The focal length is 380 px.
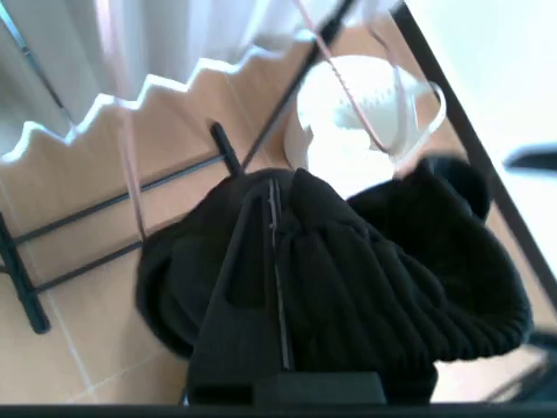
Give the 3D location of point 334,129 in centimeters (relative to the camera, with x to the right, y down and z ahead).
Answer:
(16.9, -24.3, 117.4)

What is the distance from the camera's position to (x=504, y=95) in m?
1.45

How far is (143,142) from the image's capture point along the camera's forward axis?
129.5cm

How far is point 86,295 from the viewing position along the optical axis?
1142mm

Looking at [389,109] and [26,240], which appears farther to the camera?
[389,109]

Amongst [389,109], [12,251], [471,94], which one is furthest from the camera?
[471,94]

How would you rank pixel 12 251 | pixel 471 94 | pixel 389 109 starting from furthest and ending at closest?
pixel 471 94 > pixel 389 109 > pixel 12 251

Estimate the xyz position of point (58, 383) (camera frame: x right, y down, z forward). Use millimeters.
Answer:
(-629, 501, 1064)

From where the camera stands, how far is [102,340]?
44.26 inches

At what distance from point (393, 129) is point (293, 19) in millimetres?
521

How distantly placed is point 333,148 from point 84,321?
0.90 metres

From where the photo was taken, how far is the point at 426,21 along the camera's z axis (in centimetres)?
158.4

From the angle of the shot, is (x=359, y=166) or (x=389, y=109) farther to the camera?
(x=389, y=109)

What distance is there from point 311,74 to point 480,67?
0.72 metres

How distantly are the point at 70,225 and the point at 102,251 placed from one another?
129mm

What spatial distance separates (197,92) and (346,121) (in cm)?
56.8

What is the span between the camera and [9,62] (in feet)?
2.63

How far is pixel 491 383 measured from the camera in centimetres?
144.4

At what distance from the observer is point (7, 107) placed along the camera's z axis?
100.8 centimetres

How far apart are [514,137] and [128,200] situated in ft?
4.67

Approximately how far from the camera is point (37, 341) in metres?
1.08

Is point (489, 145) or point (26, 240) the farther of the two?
point (489, 145)

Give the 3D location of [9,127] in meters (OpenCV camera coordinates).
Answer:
(-0.781, -0.238, 1.072)
